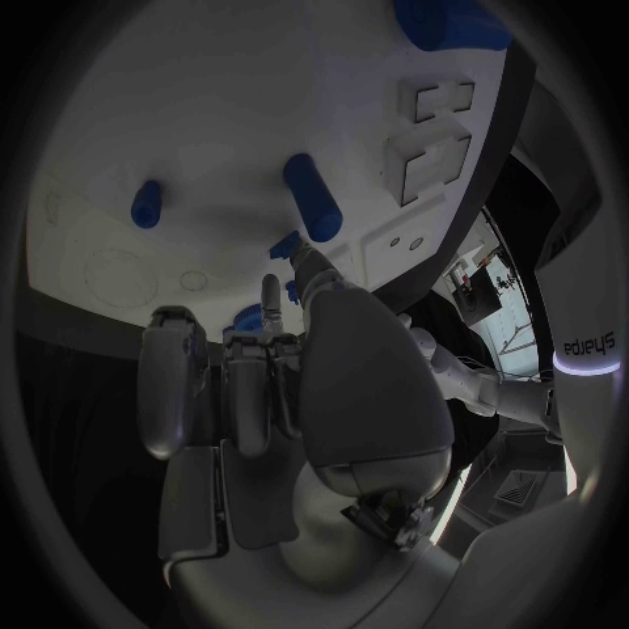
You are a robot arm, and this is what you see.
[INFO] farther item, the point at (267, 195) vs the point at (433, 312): The point at (433, 312).
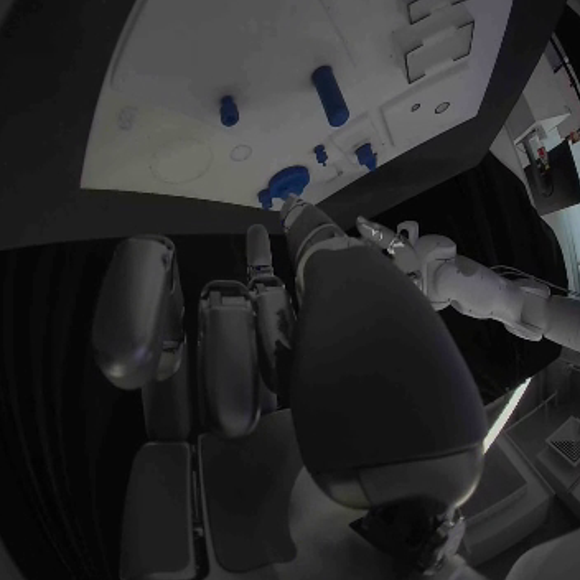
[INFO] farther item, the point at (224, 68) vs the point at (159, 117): The point at (159, 117).
